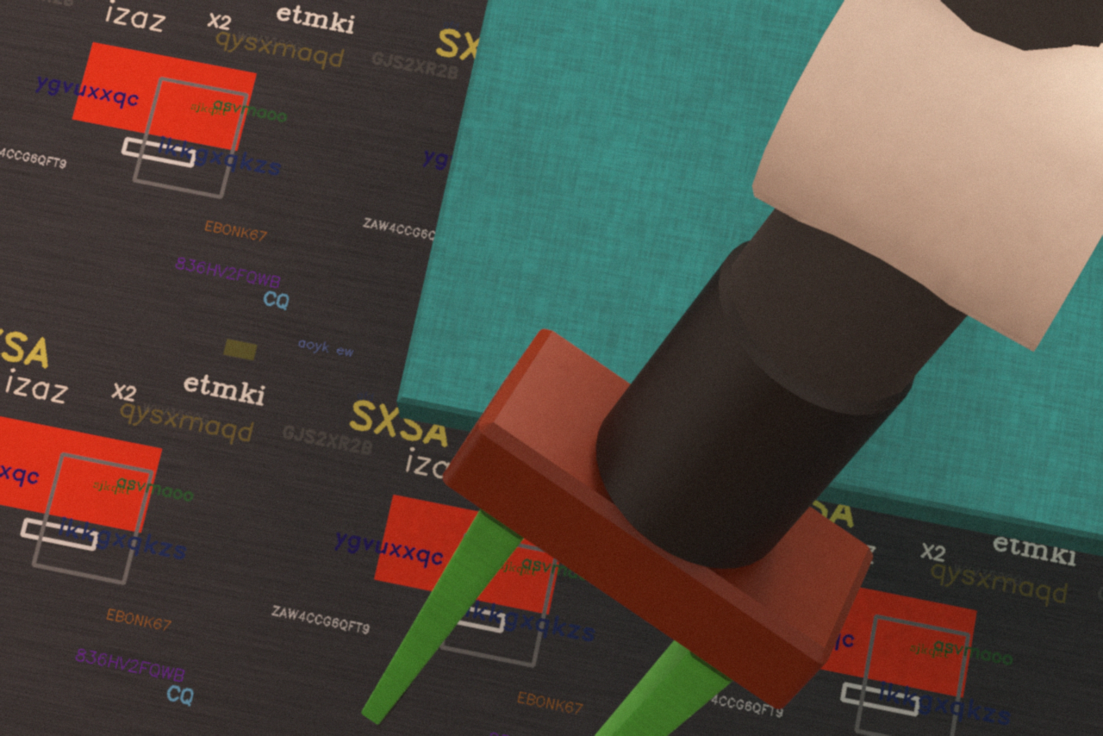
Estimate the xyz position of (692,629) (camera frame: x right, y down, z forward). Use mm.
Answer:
(40, 74, 765)

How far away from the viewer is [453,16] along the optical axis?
2.124 m

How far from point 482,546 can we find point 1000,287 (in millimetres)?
204

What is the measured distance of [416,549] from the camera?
6.572ft

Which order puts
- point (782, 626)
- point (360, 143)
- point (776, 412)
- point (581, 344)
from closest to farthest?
point (776, 412), point (782, 626), point (581, 344), point (360, 143)

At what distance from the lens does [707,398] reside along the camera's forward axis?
713mm

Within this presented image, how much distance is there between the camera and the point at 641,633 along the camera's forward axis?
1986 millimetres

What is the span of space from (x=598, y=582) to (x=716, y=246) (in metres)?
0.388

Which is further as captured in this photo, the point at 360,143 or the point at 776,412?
the point at 360,143

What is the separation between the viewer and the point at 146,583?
1.996 m

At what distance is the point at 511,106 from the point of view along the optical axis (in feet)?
3.781

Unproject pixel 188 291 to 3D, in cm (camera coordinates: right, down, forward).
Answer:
(-27.7, -5.8, 205.9)

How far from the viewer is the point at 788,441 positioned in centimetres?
70.9

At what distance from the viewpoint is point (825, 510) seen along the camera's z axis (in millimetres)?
2012

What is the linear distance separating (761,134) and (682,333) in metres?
0.437

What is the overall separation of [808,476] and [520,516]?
3.50 inches

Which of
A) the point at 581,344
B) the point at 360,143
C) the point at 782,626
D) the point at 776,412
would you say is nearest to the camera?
the point at 776,412

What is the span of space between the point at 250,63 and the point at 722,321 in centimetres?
145.3

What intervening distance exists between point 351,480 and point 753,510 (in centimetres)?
130.4

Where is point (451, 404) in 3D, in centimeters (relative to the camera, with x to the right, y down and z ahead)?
(-4.2, 1.5, 111.5)

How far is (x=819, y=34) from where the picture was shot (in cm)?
116.2

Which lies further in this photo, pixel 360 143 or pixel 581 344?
pixel 360 143
